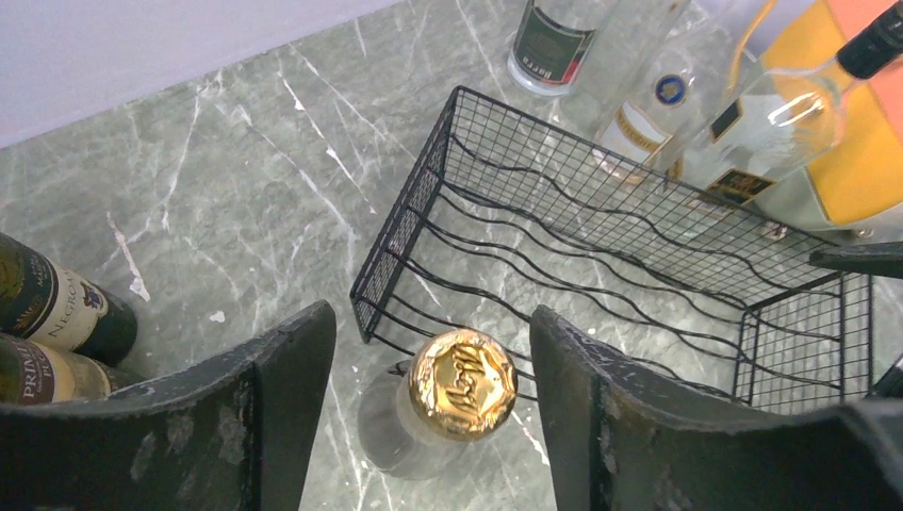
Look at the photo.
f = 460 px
1. How far is the wine bottle at x=775, y=130 from my fingertips? (in centimeters)
About 37.7 cm straight-line.
2. For the gold foil, what's the left/right correction for the gripper? (in centimeters)
1.0 cm right, more or less.
